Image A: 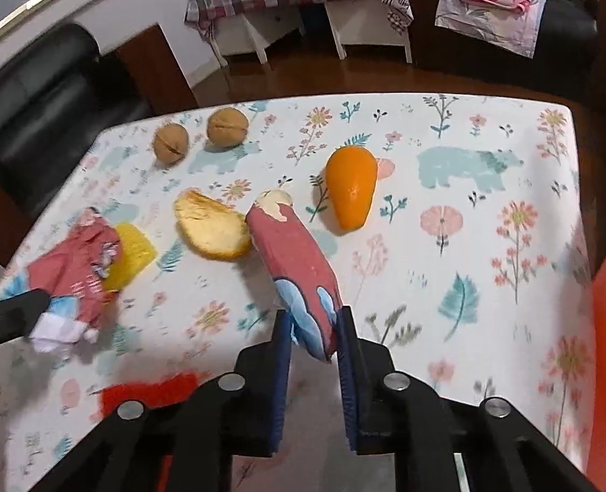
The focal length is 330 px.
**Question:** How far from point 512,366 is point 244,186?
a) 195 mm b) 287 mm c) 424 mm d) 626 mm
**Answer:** a)

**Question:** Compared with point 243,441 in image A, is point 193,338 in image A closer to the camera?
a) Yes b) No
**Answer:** b)

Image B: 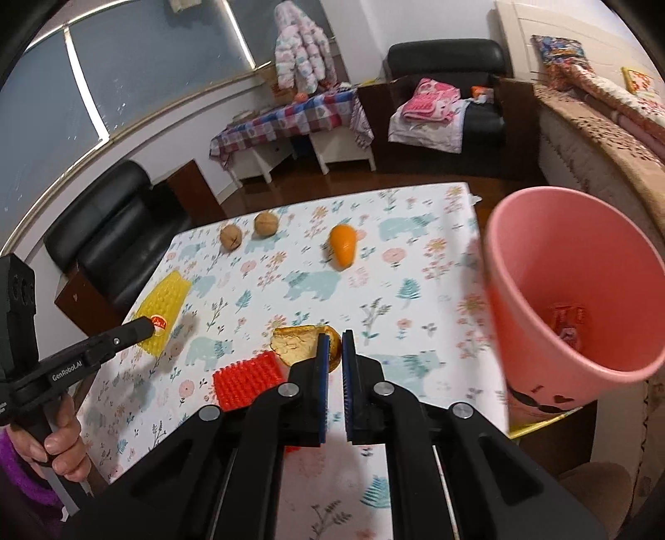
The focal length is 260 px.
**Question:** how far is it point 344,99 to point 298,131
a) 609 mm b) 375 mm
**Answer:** b)

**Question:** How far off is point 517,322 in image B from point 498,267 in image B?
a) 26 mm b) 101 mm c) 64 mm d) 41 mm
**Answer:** d)

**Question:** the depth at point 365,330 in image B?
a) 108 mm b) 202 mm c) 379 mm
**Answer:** b)

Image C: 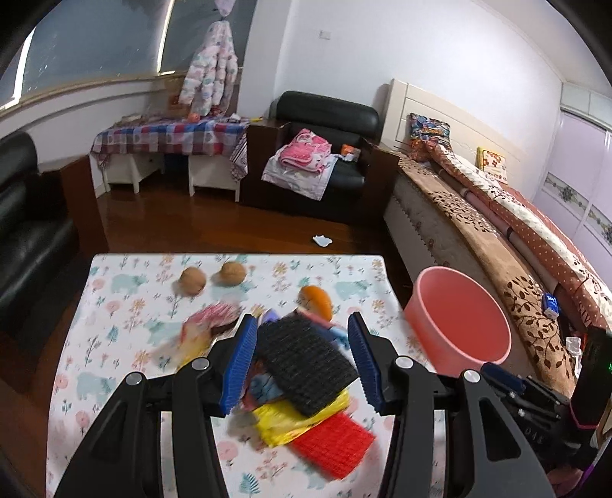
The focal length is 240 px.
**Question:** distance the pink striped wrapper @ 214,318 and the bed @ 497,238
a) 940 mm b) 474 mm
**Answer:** a)

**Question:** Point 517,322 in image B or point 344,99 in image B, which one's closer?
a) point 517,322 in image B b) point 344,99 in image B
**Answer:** a)

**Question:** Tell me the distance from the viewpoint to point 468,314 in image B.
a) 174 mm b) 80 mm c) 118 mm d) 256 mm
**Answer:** a)

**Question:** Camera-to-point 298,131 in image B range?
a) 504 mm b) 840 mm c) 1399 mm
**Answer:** c)

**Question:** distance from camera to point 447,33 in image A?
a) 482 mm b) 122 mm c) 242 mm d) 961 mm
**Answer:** d)

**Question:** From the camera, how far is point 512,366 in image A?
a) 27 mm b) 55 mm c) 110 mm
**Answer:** c)

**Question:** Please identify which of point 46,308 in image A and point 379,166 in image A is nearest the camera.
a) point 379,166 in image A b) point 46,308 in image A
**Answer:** b)

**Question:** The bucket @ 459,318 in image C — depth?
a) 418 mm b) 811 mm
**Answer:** a)

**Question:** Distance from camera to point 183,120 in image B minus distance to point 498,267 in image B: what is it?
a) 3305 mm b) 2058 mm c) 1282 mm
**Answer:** c)

